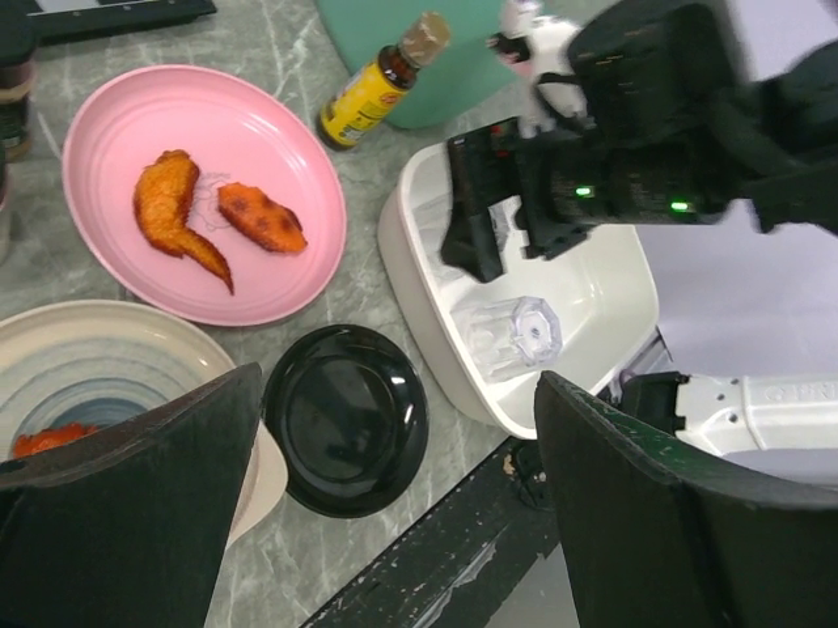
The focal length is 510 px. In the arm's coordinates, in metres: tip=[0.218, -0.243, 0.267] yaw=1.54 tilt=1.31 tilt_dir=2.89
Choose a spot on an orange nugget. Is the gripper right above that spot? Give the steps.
Orange nugget: pixel (259, 219)
Spot straight below the gripper: (171, 443)
Gap right in the picture ≈ 0.029 m
Gap up in the picture ≈ 0.166 m
Picture right, in the arm's axes = (cos(yaw), sin(yaw)) = (cos(1.54), sin(1.54)) = (0.031, 1.000)
Picture up, in the arm's axes = (-sin(yaw), cos(yaw)) = (-1.000, 0.031)
Move = gap right · picture right + gap up · picture up = 0.029 · (0.031, 1.000) + 0.166 · (-1.000, 0.031) = (-0.165, 0.034) m
New position = tip + move = (0.218, -0.243) + (-0.165, 0.034) = (0.053, -0.209) m
Distance to move = √((-0.165)² + 0.034²) = 0.168 m
Lined up (within 0.02 m)? 0.168 ≥ 0.02, so no
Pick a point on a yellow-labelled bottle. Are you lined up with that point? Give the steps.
Yellow-labelled bottle: pixel (385, 79)
Spot straight below the gripper: (171, 443)
Gap right in the picture ≈ 0.083 m
Gap up in the picture ≈ 0.273 m
Picture right, in the arm's axes = (cos(yaw), sin(yaw)) = (cos(1.54), sin(1.54)) = (0.031, 1.000)
Picture up, in the arm's axes = (-sin(yaw), cos(yaw)) = (-1.000, 0.031)
Move = gap right · picture right + gap up · picture up = 0.083 · (0.031, 1.000) + 0.273 · (-1.000, 0.031) = (-0.270, 0.091) m
New position = tip + move = (0.218, -0.243) + (-0.270, 0.091) = (-0.052, -0.152) m
Distance to move = √((-0.270)² + 0.091²) = 0.285 m
Lined up (within 0.02 m)? 0.285 ≥ 0.02, so no
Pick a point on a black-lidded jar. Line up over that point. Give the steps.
Black-lidded jar: pixel (18, 92)
Spot straight below the gripper: (171, 443)
Gap right in the picture ≈ -0.121 m
Gap up in the picture ≈ 0.162 m
Picture right, in the arm's axes = (cos(yaw), sin(yaw)) = (cos(1.54), sin(1.54)) = (0.031, 1.000)
Picture up, in the arm's axes = (-sin(yaw), cos(yaw)) = (-1.000, 0.031)
Move = gap right · picture right + gap up · picture up = -0.121 · (0.031, 1.000) + 0.162 · (-1.000, 0.031) = (-0.166, -0.116) m
New position = tip + move = (0.218, -0.243) + (-0.166, -0.116) = (0.052, -0.359) m
Distance to move = √((-0.166)² + (-0.116)²) = 0.203 m
Lined up before moving (within 0.02 m)? 0.203 ≥ 0.02, so no
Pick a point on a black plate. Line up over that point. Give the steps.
Black plate: pixel (345, 406)
Spot straight below the gripper: (171, 443)
Gap right in the picture ≈ 0.125 m
Gap up in the picture ≈ 0.039 m
Picture right, in the arm's axes = (cos(yaw), sin(yaw)) = (cos(1.54), sin(1.54)) = (0.031, 1.000)
Picture up, in the arm's axes = (-sin(yaw), cos(yaw)) = (-1.000, 0.031)
Move = gap right · picture right + gap up · picture up = 0.125 · (0.031, 1.000) + 0.039 · (-1.000, 0.031) = (-0.035, 0.126) m
New position = tip + move = (0.218, -0.243) + (-0.035, 0.126) = (0.183, -0.117) m
Distance to move = √((-0.035)² + 0.126²) = 0.131 m
Lined up before moving (within 0.02 m)? 0.131 ≥ 0.02, so no
